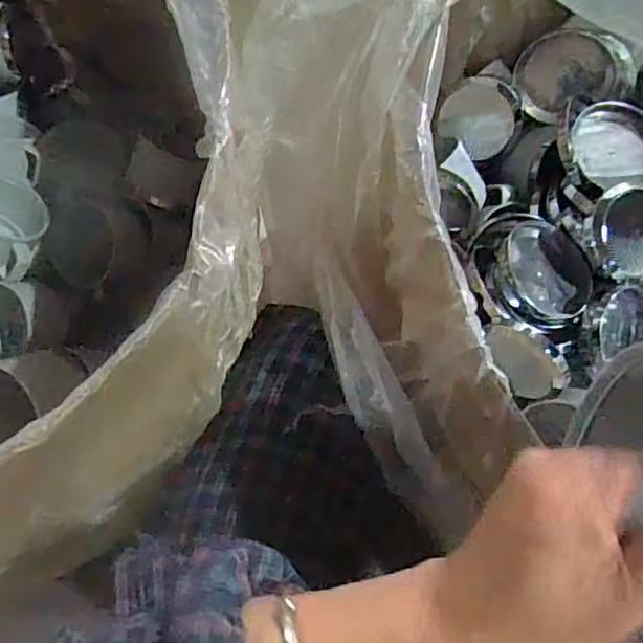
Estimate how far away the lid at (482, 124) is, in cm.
61.4
